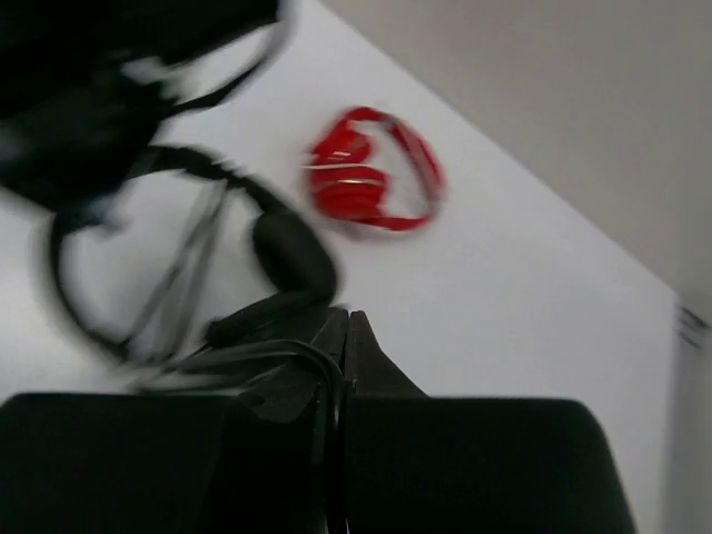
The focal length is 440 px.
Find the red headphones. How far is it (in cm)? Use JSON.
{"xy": [347, 189], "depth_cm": 48.5}
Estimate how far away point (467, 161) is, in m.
0.663
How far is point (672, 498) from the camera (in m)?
0.581
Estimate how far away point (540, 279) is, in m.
0.632
